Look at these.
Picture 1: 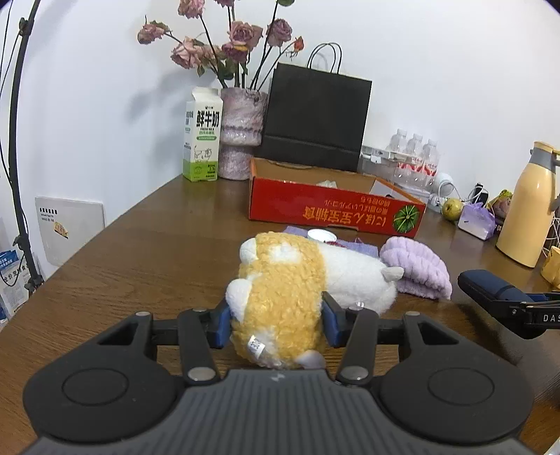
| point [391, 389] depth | 0.051m. |
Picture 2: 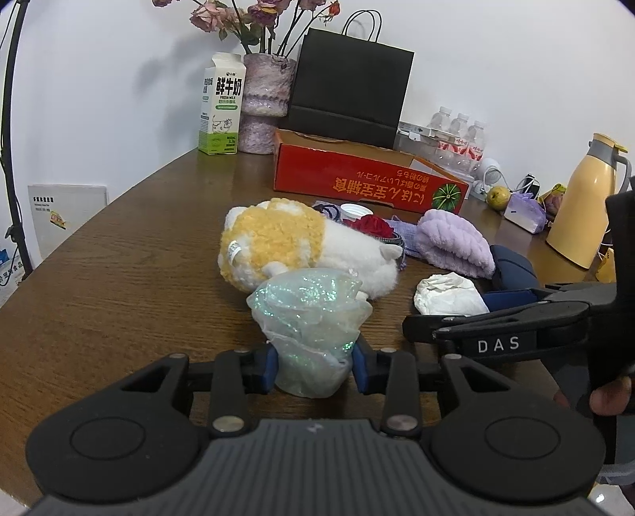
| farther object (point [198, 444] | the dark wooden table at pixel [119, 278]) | The dark wooden table at pixel [119, 278]. |
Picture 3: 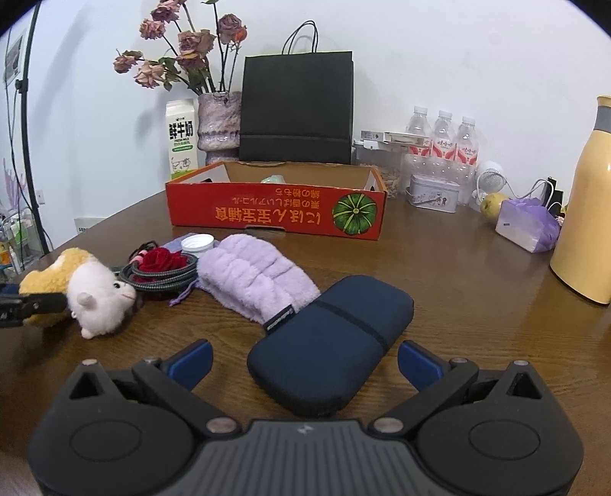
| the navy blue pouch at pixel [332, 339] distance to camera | 0.181m. |
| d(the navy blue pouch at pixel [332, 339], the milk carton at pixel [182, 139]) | 0.627m. |
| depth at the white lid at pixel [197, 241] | 0.330m. |
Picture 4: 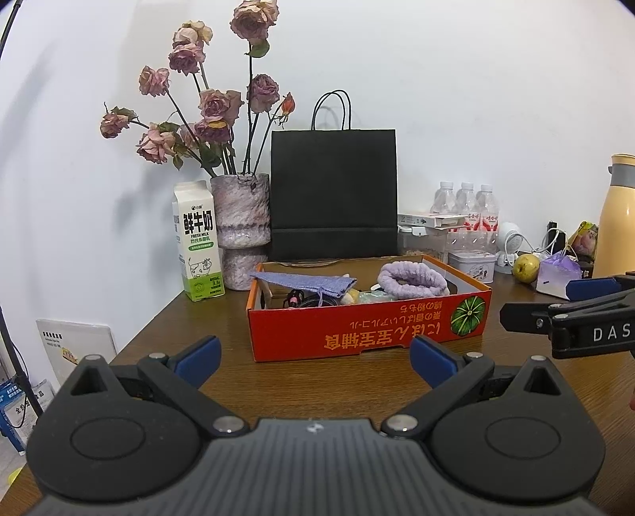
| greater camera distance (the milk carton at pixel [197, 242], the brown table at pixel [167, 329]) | The milk carton. |
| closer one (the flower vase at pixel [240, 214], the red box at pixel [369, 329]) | The red box. |
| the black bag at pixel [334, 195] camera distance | 0.578m. |
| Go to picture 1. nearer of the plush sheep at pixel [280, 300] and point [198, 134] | The plush sheep at pixel [280, 300]. |
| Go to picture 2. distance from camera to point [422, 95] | 0.694m. |
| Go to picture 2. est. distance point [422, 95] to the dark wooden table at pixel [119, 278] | 0.829m. |
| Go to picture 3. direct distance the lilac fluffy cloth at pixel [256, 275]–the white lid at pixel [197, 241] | 0.153m. |
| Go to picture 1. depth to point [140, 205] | 0.419m. |
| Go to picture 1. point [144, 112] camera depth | 0.687m. |
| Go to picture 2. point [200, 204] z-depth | 0.346m. |
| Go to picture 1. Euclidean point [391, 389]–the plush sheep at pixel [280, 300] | 0.082m. |
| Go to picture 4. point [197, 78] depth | 0.601m. |
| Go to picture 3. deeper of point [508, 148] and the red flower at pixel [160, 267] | Point [508, 148]. |
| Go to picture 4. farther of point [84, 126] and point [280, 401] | Point [84, 126]. |
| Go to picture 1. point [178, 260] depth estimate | 0.286m. |
